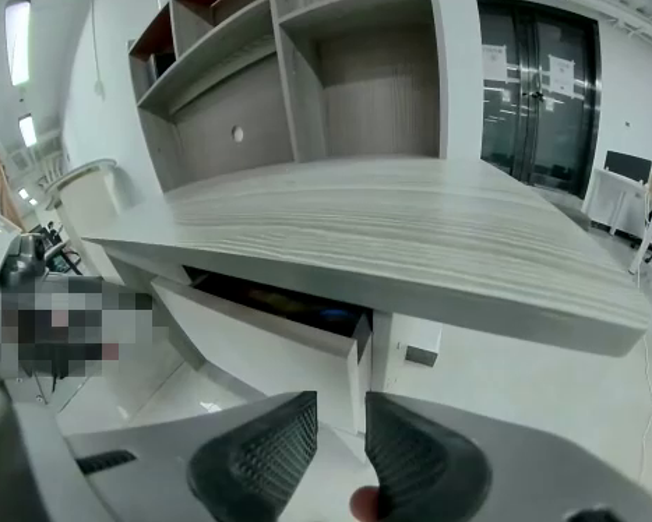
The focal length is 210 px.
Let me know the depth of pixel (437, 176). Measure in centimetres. 15.6 cm
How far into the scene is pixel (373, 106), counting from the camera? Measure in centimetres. 38.4 cm
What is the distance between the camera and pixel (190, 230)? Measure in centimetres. 11.0 cm
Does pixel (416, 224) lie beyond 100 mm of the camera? no
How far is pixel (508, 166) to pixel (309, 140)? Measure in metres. 3.025 m
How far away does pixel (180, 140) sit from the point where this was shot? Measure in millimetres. 655 mm
